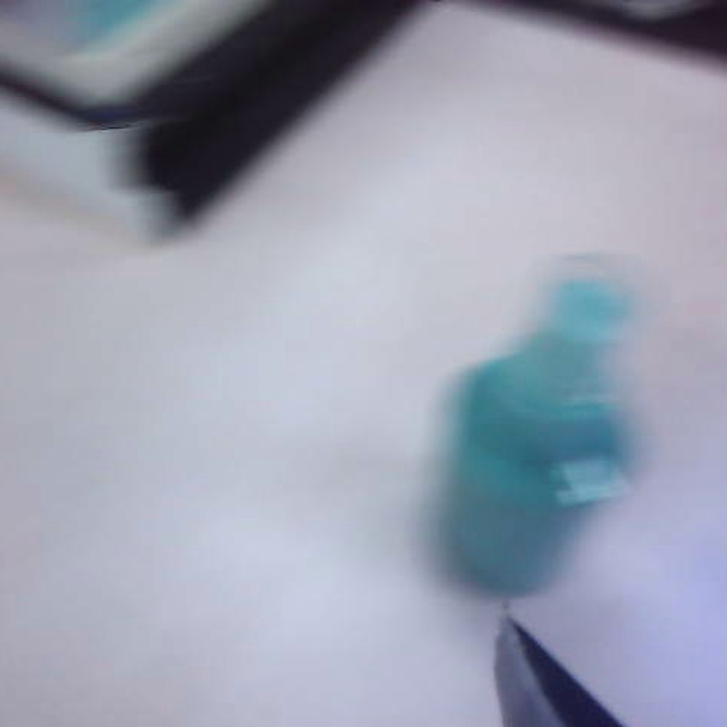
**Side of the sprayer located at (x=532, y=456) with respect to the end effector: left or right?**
right

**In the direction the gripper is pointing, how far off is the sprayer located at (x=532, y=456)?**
6.7 centimetres

